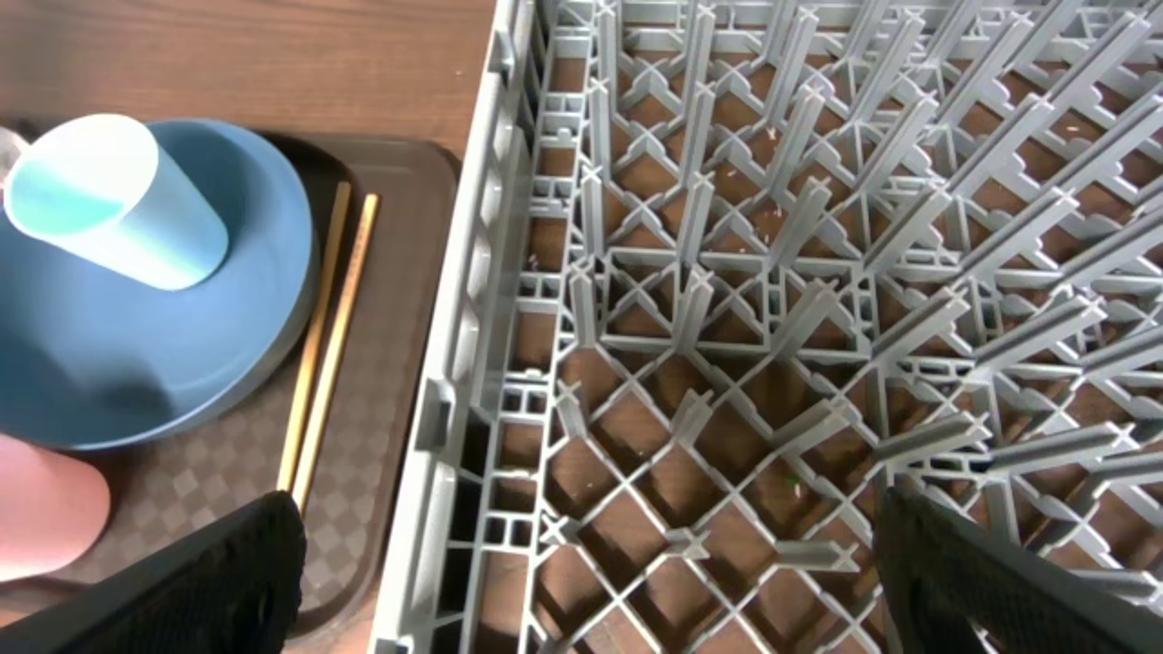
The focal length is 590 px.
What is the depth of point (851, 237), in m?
0.35
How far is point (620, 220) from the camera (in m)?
0.36
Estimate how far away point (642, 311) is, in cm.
33.8
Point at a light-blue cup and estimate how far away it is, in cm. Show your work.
Pixel: (102, 198)
Endpoints: (96, 262), (150, 133)
Apparent span = √((150 - 96)² + (262 - 133)²) = 140 px
Actual span ≈ 7.2 cm
Depth = focal length · actual span / apparent span = 590 · 7.2 / 140 = 30.3 cm
